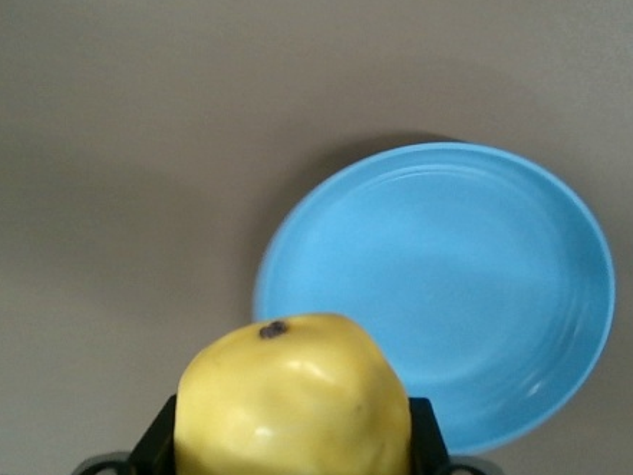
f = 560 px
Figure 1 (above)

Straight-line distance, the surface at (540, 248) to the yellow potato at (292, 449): 226 millimeters.
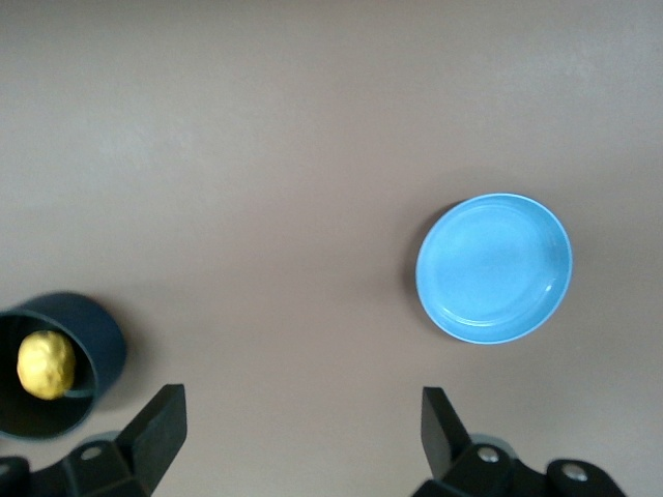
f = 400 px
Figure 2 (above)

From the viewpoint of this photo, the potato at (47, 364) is 491 millimeters away.
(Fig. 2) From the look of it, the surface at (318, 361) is 556 millimeters from the camera.
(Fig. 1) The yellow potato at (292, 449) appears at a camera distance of 125 millimeters.
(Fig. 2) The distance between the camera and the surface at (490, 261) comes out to 519 millimeters.
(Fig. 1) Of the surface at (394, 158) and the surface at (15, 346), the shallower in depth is the surface at (394, 158).
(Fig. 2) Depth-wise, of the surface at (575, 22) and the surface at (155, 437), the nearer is the surface at (155, 437).
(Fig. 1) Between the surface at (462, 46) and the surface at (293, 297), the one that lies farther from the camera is the surface at (293, 297).
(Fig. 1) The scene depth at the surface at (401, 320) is 329 millimeters.
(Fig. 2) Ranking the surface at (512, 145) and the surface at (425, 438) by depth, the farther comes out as the surface at (512, 145).
